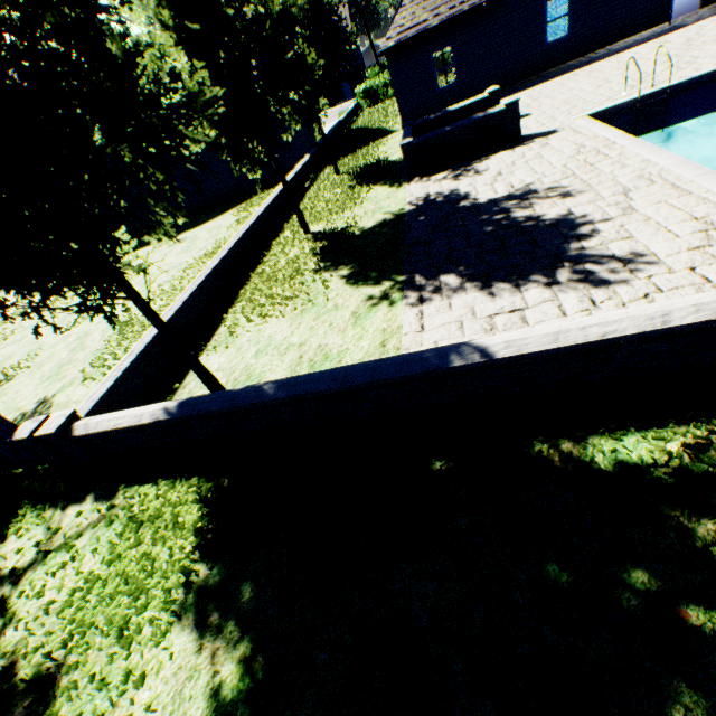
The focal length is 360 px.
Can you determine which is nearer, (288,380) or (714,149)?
(288,380)

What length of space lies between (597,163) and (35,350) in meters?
17.6

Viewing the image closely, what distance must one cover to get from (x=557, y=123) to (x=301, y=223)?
827cm

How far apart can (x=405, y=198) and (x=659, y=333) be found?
28.8 feet

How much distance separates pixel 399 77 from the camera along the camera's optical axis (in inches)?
707

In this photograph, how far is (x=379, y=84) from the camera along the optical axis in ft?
109

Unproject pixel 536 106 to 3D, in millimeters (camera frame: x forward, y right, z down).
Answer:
(13047, 6503, -9153)

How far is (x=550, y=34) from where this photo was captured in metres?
23.5

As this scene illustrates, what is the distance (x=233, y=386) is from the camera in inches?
248

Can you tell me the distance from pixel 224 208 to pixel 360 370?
20425 millimetres

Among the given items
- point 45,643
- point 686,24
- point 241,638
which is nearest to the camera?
point 241,638

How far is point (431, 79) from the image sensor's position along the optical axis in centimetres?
1788

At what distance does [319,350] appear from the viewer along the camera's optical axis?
6.17 metres

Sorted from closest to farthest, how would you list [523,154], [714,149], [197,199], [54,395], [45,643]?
[45,643] → [54,395] → [523,154] → [714,149] → [197,199]

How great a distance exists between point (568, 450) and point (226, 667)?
360cm

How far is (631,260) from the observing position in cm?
506

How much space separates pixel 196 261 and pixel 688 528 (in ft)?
49.4

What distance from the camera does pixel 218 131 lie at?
9219 millimetres

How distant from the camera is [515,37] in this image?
651 inches

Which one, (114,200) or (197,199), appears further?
(197,199)

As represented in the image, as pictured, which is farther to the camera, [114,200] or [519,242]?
[519,242]

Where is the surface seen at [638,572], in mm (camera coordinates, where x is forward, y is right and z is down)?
(2572, 2014, 1539)

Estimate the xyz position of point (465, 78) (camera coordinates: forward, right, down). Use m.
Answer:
(17.70, 5.34, -13.80)
